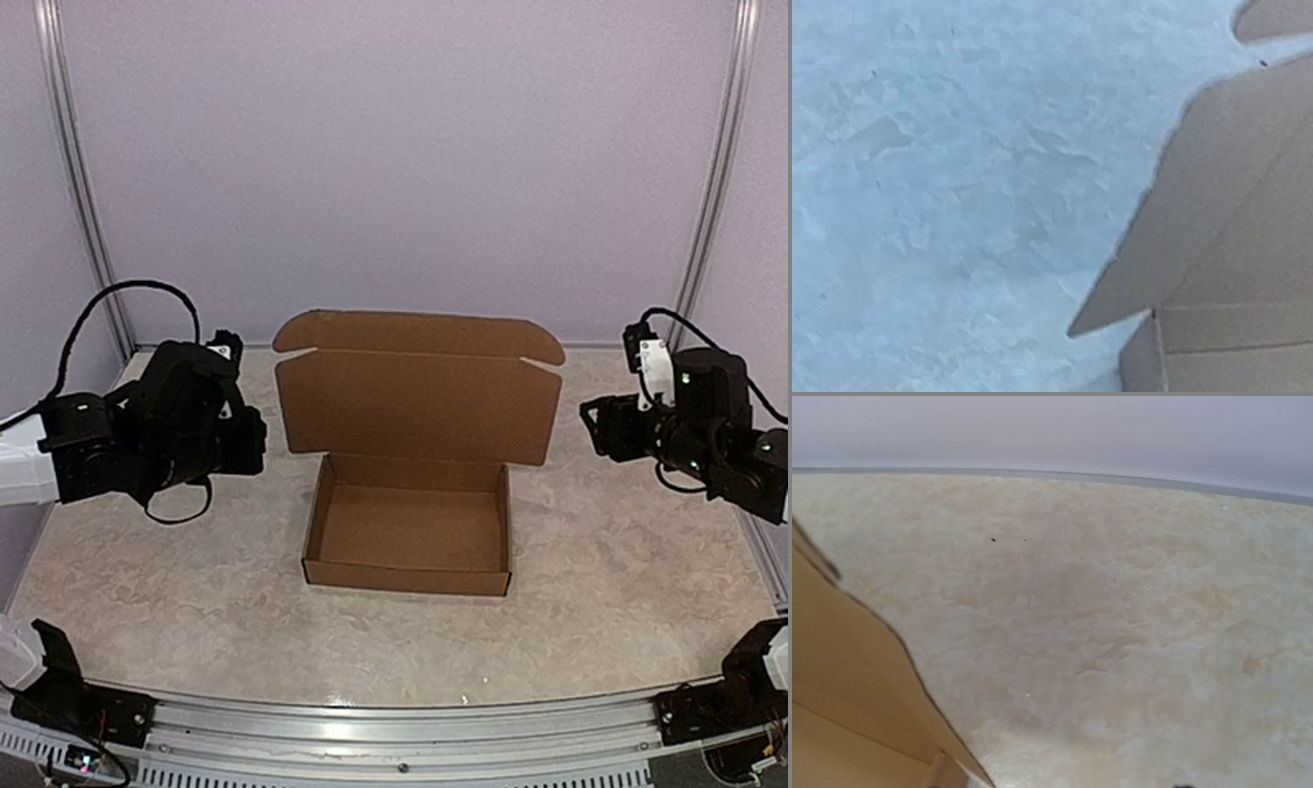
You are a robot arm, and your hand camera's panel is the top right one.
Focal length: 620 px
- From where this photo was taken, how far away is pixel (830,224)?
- 0.356 m.
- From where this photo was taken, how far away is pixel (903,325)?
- 0.332 m.
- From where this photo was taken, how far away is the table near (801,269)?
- 0.337 m.
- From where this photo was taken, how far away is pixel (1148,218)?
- 0.192 m.
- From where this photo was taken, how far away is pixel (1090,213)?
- 0.393 m.
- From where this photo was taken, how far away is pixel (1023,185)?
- 0.396 m.
